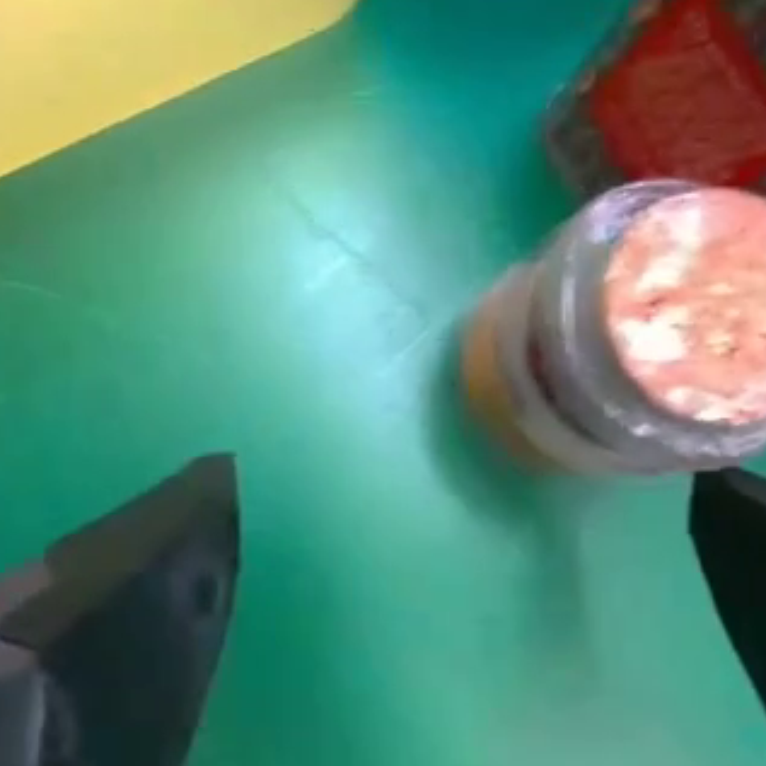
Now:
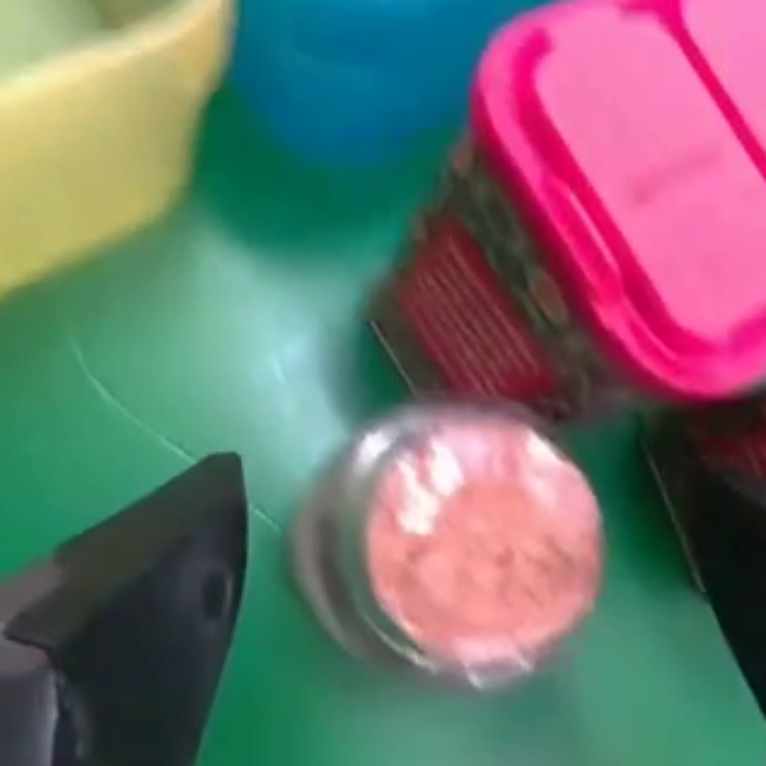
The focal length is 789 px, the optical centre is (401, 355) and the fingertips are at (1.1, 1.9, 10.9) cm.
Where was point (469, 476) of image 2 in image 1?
[716, 238]
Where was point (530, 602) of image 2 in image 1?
[755, 373]
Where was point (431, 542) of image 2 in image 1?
[673, 295]
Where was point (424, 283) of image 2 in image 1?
[636, 71]
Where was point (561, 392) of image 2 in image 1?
out of view
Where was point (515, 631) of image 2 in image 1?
[737, 398]
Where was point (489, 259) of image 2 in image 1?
[741, 20]
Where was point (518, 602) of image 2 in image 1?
[743, 371]
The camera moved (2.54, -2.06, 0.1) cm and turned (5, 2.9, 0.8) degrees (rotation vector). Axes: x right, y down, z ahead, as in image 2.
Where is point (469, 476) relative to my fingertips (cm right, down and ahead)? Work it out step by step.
Match in image 1: (716, 238)
Lens distortion: small
Without the rotation = (716, 238) rotated by (-5, -2.9, -0.8) degrees = (667, 305)
Parallax in x = 667 - 469 = 198 px
Pixels from centre = 667 - 401 = 266 px
Depth = (focal length * move right - pixels from centre * move ahead) / parallax = (789 * 2.54 - 266 * 0.1) / 198 = (2004.06 - 26.6) / 198 = 1977.46 / 198 = 10.0 cm
Right of the camera = (x - centre x) * depth / focal length = (469 - 401) * 10.0 / 789 = 0.9 cm
Down from the camera = (y - centre y) * depth / focal length = (476 - 355) * 10.0 / 789 = 1.5 cm
From the fingertips = (right, down, depth) - fingertips = (0.9, 1.5, 10.0) - (1.1, 1.9, 10.9) = (-0.2, -0.4, -0.9) cm
If I closed now, would that point be between the fingertips? yes
